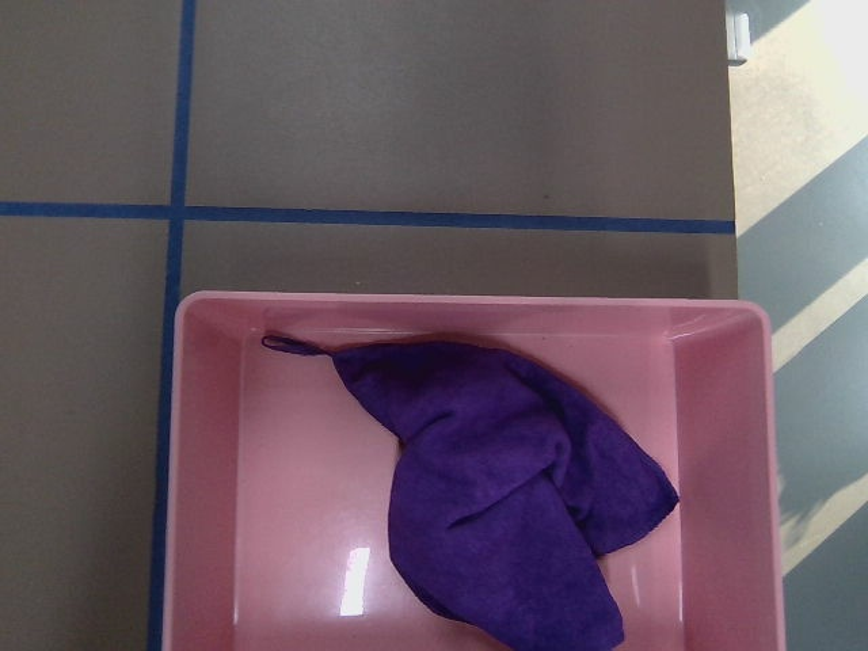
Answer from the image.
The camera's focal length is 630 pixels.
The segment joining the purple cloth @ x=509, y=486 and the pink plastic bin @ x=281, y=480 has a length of 6.0 inches.
